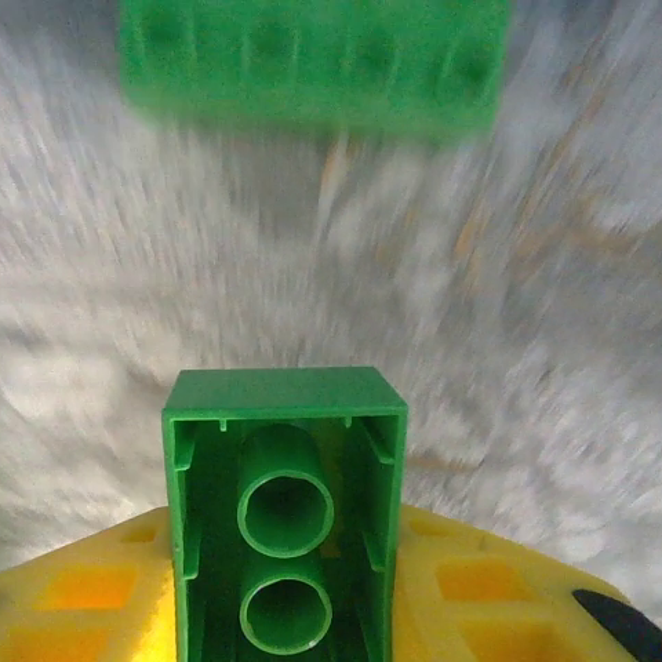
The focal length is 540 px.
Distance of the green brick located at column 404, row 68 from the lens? Around 3.5 inches
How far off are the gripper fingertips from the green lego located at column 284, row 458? Around 0.9 inches
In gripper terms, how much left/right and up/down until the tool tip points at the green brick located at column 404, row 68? Right: 0.8 inches, up: 2.9 inches
